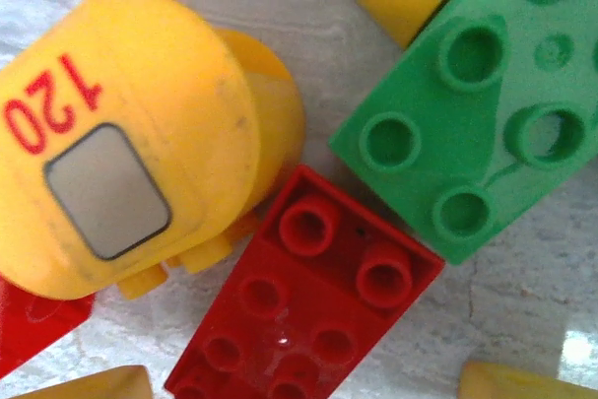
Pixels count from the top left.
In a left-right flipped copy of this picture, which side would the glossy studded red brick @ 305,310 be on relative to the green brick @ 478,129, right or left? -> right
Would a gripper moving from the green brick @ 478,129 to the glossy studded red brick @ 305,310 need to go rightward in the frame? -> no
